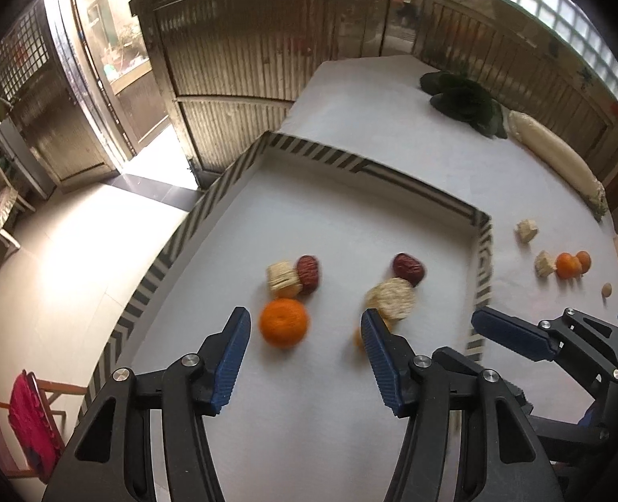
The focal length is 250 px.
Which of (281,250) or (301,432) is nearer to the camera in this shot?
(301,432)

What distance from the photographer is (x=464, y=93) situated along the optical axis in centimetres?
28.7

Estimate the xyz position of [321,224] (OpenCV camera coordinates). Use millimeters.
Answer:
(10, -22, 201)

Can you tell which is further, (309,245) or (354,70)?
(354,70)

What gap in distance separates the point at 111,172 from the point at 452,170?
6.452ft

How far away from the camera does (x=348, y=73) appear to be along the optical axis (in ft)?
1.21

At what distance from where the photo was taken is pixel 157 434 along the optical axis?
0.12 metres

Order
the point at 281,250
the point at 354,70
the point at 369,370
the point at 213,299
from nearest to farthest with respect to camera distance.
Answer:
the point at 369,370
the point at 213,299
the point at 281,250
the point at 354,70

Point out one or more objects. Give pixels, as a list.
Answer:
- white radish (556, 154)
- small tan ball (607, 290)

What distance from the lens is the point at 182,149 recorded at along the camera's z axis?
1.02 metres

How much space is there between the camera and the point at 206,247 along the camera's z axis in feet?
0.61

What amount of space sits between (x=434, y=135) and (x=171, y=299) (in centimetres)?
35.8

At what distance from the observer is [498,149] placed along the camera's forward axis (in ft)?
0.94

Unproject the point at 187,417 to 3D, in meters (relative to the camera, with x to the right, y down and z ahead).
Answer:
(-0.033, 0.045, 0.050)

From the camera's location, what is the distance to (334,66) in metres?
0.38

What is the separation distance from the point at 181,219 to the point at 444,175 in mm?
1240

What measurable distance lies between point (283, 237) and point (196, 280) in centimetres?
7.6

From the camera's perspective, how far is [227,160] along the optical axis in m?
1.02
